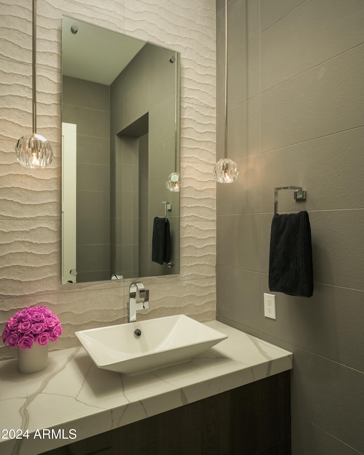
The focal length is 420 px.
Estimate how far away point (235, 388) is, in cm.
155.4
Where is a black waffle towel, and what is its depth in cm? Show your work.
Pixel: (290, 255)
Edge pixels: (290, 213), (292, 294)
Size in pixels = √((292 - 290)² + (294 - 213)²) = 81 px
Real size ≈ 30.8 cm
Distance = focal length · real size / size in pixels = 420 · 30.8 / 81 = 159.7 cm
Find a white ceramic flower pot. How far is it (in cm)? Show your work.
Pixel: (32, 359)
Edge pixels: (17, 368), (47, 350)
Size in pixels = √((47 - 17)² + (368 - 350)²) = 35 px
Real size ≈ 12.7 cm
Distance = focal length · real size / size in pixels = 420 · 12.7 / 35 = 152.4 cm
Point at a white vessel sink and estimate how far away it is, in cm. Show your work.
Pixel: (148, 343)
Edge pixels: (86, 350), (227, 336)
Size in pixels = √((227 - 86)² + (350 - 336)²) = 142 px
Real size ≈ 57.0 cm
Distance = focal length · real size / size in pixels = 420 · 57.0 / 142 = 168.6 cm
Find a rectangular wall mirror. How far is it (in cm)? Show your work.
Pixel: (116, 153)
Edge pixels: (116, 32), (119, 276)
Size in pixels = √((119 - 116)² + (276 - 32)²) = 244 px
Real size ≈ 108.0 cm
Distance = focal length · real size / size in pixels = 420 · 108.0 / 244 = 185.9 cm
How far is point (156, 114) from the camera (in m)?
1.970
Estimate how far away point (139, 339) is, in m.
1.743
